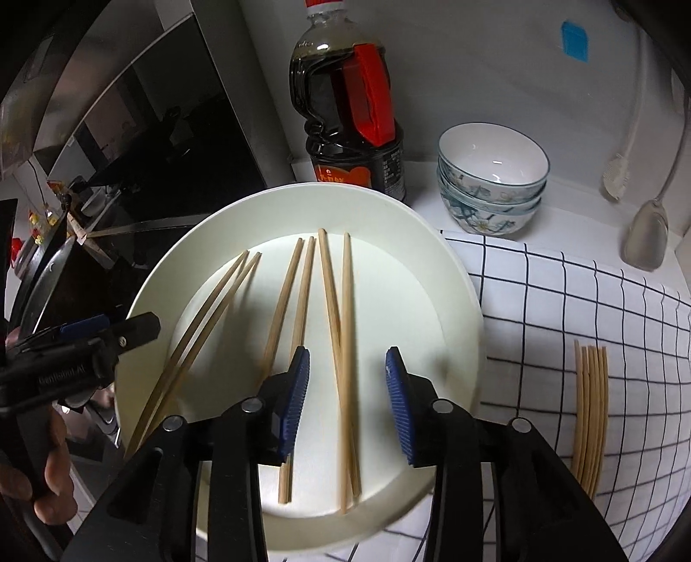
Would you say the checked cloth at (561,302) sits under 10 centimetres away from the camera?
no
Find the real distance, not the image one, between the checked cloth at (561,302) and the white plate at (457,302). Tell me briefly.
Around 14.4 centimetres, point to point.
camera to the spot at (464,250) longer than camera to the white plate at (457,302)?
yes
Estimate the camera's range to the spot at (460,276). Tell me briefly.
Roughly 15.1 centimetres from the viewpoint.
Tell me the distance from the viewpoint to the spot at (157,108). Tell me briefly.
20.6 centimetres, roughly.
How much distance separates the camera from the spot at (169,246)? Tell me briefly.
About 37.4 centimetres from the camera.
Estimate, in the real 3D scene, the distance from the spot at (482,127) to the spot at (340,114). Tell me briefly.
They're about 15.6 centimetres apart.
